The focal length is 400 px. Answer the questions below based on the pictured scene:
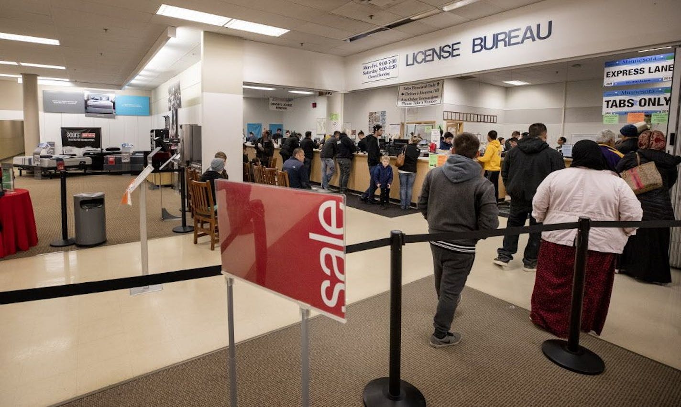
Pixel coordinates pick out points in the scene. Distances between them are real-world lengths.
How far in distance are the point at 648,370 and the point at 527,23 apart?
530 cm

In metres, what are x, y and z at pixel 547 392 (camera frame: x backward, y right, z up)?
(-2.26, 1.18, -1.08)

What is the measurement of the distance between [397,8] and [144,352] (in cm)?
586

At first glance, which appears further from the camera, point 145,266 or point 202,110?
point 202,110

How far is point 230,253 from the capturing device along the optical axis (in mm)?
1718

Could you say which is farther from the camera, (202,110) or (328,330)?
(202,110)

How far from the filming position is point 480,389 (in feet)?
7.46

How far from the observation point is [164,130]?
459 inches

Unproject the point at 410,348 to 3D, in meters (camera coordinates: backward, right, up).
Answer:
(-2.72, 0.48, -0.99)

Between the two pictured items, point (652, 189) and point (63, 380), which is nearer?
point (63, 380)

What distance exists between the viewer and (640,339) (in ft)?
9.57

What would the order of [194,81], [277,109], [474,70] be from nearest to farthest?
1. [474,70]
2. [194,81]
3. [277,109]

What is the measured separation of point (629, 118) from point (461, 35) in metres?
3.09

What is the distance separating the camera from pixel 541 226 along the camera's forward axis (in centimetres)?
244

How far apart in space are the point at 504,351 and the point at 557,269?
2.46 feet

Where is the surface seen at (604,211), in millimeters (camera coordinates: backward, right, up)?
(-2738, 1819, -54)

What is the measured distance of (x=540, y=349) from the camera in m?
2.73

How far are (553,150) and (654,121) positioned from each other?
1.83 metres

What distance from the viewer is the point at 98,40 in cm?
838

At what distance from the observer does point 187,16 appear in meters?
6.67

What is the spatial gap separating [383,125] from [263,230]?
11.7 meters

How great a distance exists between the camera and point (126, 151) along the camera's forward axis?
551 inches

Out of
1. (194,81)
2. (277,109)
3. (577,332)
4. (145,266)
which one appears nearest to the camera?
(577,332)
